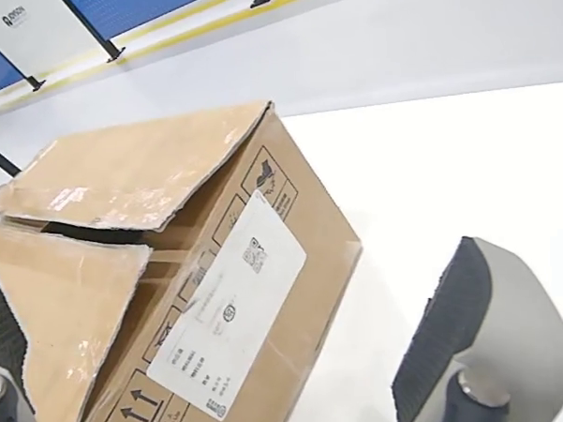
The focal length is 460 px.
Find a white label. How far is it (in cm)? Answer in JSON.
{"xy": [206, 356], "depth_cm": 26.5}
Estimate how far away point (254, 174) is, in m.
0.28
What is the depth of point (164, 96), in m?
2.41
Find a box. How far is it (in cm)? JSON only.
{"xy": [172, 267], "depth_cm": 25.1}
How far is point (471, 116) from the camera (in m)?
0.41
